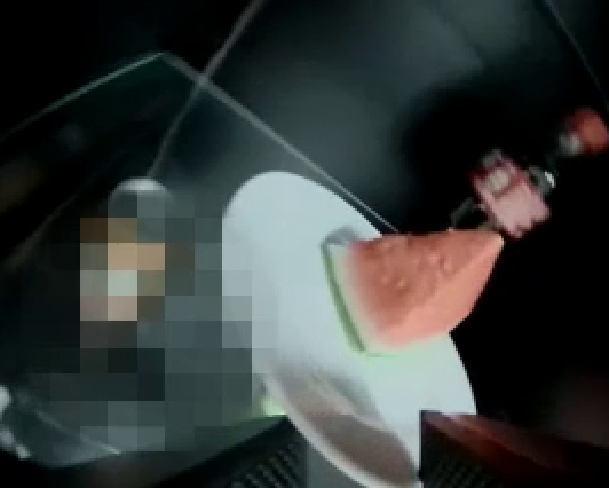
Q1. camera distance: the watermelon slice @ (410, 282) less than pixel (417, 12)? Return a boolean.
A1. true

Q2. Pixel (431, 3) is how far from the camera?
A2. ~18.8 centimetres

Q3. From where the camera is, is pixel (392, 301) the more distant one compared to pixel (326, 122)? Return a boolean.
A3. false

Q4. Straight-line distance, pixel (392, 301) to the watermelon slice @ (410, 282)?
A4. ~1.0 centimetres

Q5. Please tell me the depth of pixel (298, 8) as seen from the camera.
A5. ~20.7 centimetres

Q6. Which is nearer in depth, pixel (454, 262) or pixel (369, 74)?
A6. pixel (454, 262)

